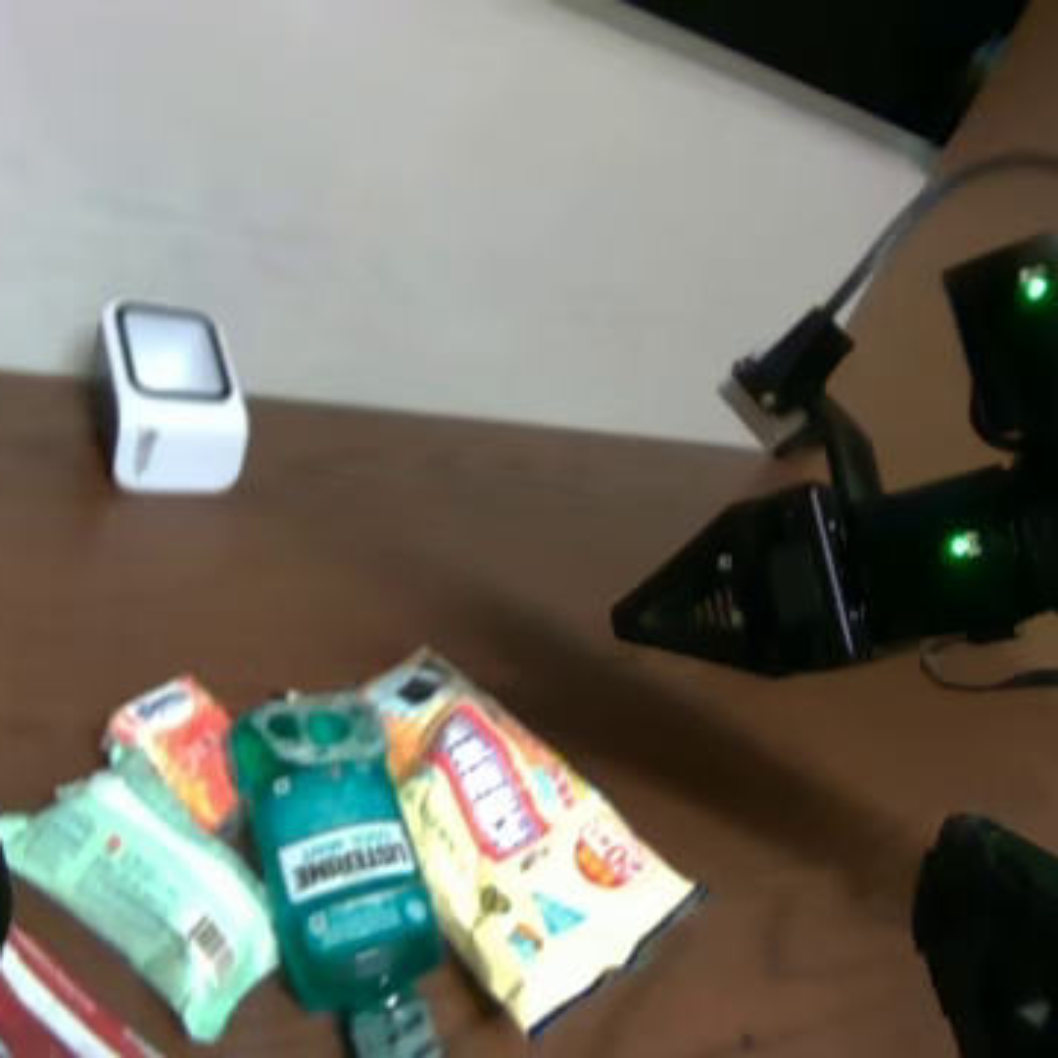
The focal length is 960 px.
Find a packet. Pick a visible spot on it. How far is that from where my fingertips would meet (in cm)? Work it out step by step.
Where the fingertips would meet: at (445, 868), depth ≈ 9.5 cm
Packet: at (556, 894), depth ≈ 43.8 cm
Ahead = object depth - fingertip depth = 43.8 - 9.5 = 34.3 cm
Right of the fingertips ≈ 4.8 cm
Down from the fingertips ≈ 13.4 cm
Total distance = √(ahead² + right² + down²) = √(34.3² + 4.8² + 13.4²) = 37.1 cm
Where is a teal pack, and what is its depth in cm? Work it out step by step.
Pixel: (348, 894)
Edges: (262, 871), (408, 834)
Size in the image = √((408 - 262)² + (871 - 834)²) = 151 px
Actual size ≈ 6.4 cm
Depth = focal length × actual size / size in the image = 960 × 6.4 / 151 = 40.7 cm
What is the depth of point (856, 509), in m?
0.345
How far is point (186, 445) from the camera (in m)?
0.628
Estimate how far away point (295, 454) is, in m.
0.751
